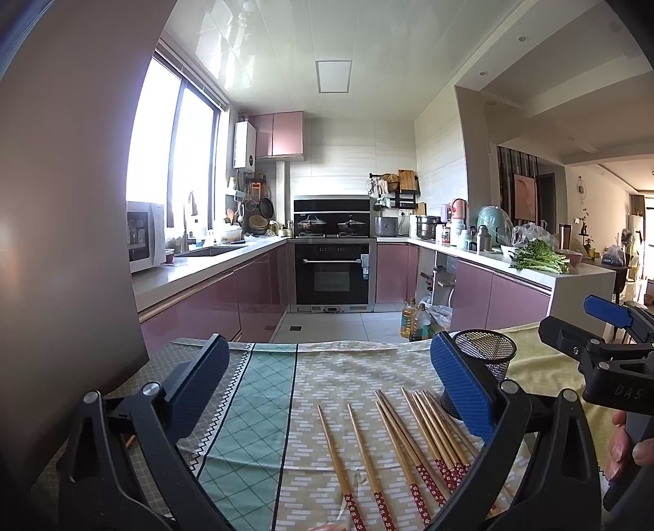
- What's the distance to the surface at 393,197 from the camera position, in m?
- 2.89 m
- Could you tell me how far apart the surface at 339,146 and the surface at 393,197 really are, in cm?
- 91 cm
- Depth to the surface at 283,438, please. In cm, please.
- 23 cm
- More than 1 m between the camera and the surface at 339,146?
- yes
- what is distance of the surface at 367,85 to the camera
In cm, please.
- 192 cm
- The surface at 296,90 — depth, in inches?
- 80 in
